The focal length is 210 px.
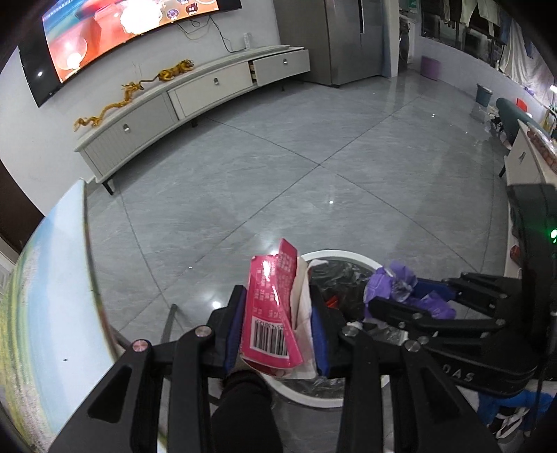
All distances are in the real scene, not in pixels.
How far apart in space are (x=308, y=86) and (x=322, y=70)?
0.658ft

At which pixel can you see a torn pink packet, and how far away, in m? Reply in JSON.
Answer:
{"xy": [272, 306], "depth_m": 0.100}

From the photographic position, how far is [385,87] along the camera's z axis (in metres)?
1.441

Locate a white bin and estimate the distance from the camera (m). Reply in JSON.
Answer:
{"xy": [334, 254], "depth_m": 0.335}

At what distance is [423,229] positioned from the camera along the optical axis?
622 millimetres

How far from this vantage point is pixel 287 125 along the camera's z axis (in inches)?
43.22

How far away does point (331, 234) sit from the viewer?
664mm

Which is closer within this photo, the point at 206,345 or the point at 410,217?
the point at 206,345

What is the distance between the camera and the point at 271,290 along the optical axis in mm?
105

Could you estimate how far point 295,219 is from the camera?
716mm

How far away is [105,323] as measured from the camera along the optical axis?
0.397 ft

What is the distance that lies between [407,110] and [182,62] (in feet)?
5.227

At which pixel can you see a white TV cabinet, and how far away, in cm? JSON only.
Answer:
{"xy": [195, 94], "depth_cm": 105.2}

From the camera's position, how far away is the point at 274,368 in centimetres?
9.1

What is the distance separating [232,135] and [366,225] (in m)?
0.891

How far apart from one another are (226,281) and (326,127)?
0.940 meters

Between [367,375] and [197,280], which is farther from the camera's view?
[197,280]

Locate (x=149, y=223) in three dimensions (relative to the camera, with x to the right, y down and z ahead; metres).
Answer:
(-0.549, -0.049, 0.815)

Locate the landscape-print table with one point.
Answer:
[52, 278]

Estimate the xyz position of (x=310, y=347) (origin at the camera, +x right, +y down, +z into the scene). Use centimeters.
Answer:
(1.7, 5.5, 9.3)

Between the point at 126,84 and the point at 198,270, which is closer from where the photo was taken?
the point at 198,270
